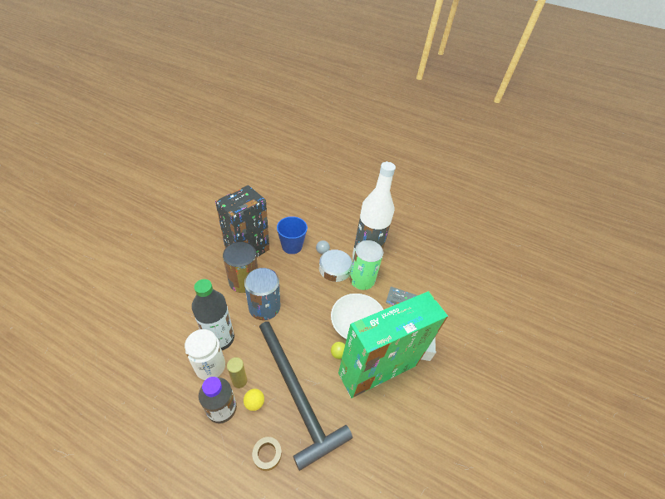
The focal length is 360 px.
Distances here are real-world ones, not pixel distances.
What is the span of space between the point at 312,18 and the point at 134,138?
149.9 centimetres

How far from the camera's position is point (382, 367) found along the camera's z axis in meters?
0.67

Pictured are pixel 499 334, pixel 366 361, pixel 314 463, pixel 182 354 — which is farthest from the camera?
pixel 499 334

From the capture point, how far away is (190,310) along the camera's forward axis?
0.83 m

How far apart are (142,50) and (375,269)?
164.5 centimetres

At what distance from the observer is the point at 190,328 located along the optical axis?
0.81 meters

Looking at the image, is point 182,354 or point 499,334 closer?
point 182,354

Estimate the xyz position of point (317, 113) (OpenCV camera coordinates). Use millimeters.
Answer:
(-59, -551, 1462)

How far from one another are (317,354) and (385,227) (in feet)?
1.08

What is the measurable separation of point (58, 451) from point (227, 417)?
289 millimetres

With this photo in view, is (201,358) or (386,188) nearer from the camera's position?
(201,358)

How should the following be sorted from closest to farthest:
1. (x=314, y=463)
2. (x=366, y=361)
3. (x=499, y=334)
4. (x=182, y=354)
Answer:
(x=366, y=361) < (x=314, y=463) < (x=182, y=354) < (x=499, y=334)

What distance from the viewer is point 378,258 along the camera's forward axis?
82.6cm

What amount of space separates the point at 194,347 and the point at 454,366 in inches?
21.53

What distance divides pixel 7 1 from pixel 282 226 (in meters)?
2.31

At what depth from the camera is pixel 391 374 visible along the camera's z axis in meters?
0.75

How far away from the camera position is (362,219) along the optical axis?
2.803 ft

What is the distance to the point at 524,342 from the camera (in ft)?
2.80

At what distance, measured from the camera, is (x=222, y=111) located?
1.41 meters

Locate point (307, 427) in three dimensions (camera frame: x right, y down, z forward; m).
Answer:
(-0.048, 0.333, 0.676)

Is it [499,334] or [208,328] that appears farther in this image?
[499,334]

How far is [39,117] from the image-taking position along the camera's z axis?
4.197ft

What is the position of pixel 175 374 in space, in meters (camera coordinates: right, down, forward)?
(-0.320, 0.255, 0.735)
